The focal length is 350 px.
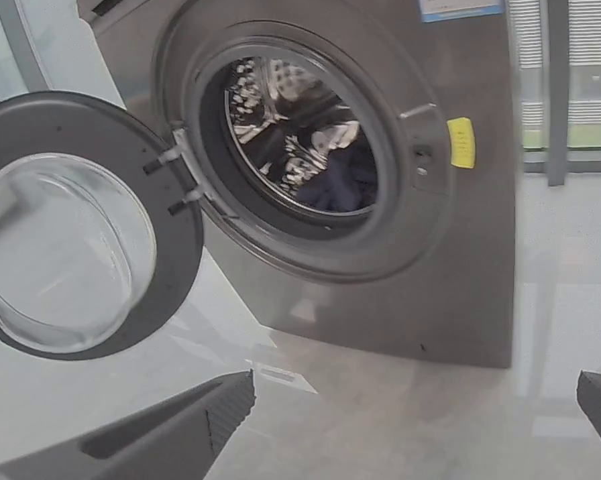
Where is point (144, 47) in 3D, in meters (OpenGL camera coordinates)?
(-0.233, 0.257, -0.449)

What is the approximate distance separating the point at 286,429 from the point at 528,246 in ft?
2.308

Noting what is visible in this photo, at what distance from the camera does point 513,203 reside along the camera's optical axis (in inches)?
12.54

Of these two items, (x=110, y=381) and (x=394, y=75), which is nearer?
(x=394, y=75)

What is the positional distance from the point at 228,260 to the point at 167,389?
1.351ft

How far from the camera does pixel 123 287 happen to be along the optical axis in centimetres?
55.7

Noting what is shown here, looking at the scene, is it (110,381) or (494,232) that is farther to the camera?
(110,381)

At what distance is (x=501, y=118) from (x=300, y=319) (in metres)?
0.588

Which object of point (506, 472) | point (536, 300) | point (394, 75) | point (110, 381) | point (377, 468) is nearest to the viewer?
point (394, 75)

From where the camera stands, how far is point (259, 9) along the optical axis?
1.078ft

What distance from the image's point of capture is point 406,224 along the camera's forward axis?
424 millimetres

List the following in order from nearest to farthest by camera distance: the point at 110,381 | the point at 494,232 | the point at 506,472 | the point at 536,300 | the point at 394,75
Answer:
the point at 394,75 < the point at 494,232 < the point at 506,472 < the point at 536,300 < the point at 110,381

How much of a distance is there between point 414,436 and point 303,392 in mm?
248

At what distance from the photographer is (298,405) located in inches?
27.57

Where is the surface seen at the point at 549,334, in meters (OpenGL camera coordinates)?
(0.473, -0.205, -0.565)

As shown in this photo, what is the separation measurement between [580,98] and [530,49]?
0.812ft

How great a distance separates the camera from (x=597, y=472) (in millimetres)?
357

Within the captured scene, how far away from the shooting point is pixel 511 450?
456 mm

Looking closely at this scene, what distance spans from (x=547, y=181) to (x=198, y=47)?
100.0 centimetres

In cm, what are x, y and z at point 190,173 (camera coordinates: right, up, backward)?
(-18.4, 10.5, -58.5)

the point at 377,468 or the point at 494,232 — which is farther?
the point at 377,468

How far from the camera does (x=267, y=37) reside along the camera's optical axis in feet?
1.135

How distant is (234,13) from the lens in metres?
0.348
